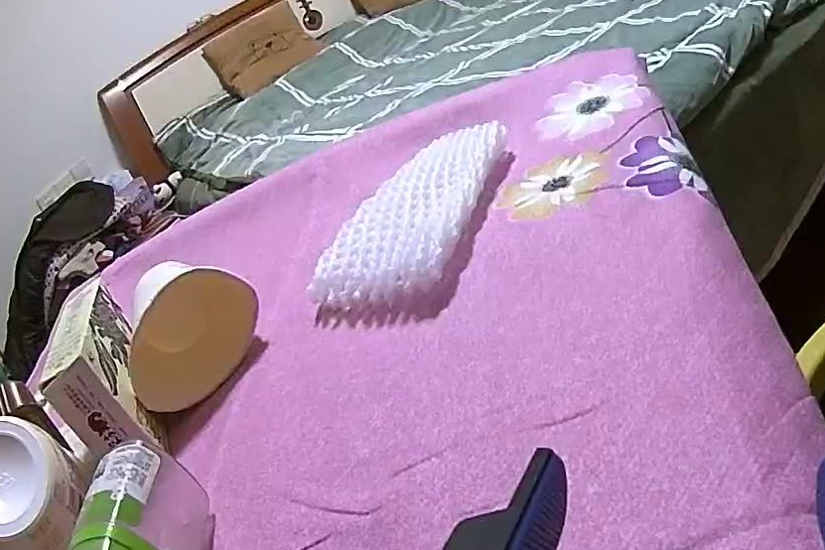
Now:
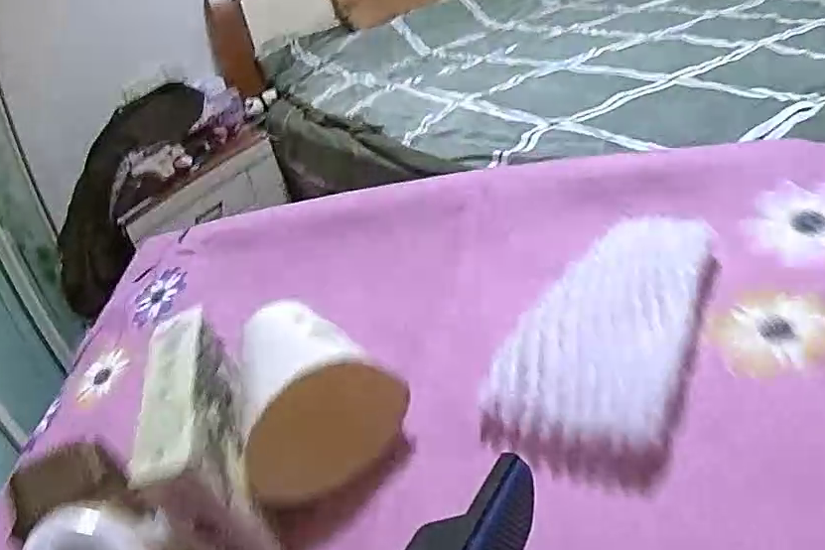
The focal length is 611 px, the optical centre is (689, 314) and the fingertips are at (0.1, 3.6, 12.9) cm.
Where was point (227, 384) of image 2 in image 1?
[122, 332]
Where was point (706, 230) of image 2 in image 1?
[497, 128]
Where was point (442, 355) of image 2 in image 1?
[292, 278]
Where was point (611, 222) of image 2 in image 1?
[423, 147]
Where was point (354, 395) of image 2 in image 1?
[211, 302]
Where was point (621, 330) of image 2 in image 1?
[416, 208]
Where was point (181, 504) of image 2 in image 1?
[79, 408]
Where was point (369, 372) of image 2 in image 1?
[219, 276]
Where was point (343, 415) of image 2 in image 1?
[205, 322]
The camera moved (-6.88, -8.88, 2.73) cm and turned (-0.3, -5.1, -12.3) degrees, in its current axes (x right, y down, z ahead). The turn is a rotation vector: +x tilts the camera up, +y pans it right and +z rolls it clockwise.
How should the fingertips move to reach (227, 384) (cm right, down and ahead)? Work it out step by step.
In image 1: (122, 332)
Lens distortion: too large to triangulate
Depth by eye ≈ 21.5 cm
Right of the camera ≈ -20.8 cm
Down from the camera ≈ 3.2 cm
Offset = (right, down, depth) - fingertips = (-20.8, 3.2, 21.5) - (0.1, 3.6, 12.9) = (-20.9, -0.4, 8.6) cm
Between the fingers? no
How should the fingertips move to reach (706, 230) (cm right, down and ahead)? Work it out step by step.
In image 1: (497, 128)
Lens distortion: too large to triangulate
Depth by eye ≈ 32.8 cm
Right of the camera = (x - centre x) × depth / focal length = (706 - 689) × 32.8 / 611 = 0.9 cm
Down from the camera = (y - centre y) × depth / focal length = (230 - 314) × 32.8 / 611 = -4.5 cm
Offset = (right, down, depth) - fingertips = (0.9, -4.5, 32.8) - (0.1, 3.6, 12.9) = (0.8, -8.1, 19.9) cm
Between the fingers? no
